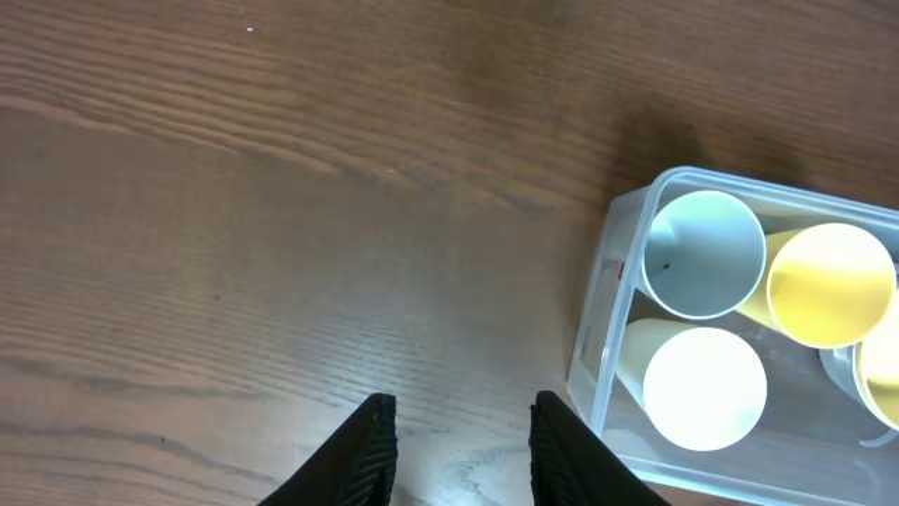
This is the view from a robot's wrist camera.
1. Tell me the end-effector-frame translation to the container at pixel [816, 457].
30.4 cm right, 24.6 cm down and 19.3 cm forward.
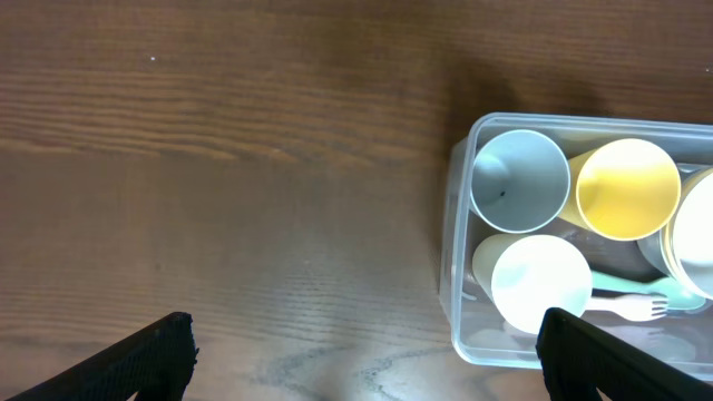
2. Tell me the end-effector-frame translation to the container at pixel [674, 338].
32.5 cm right, 21.7 cm down and 19.9 cm forward.
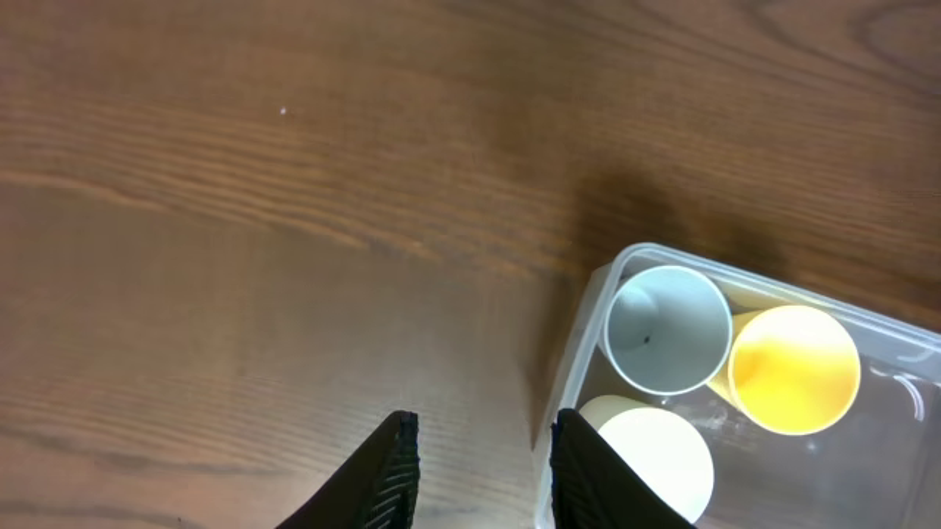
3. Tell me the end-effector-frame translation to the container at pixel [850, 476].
29.7 cm right, 24.1 cm down and 19.1 cm forward.
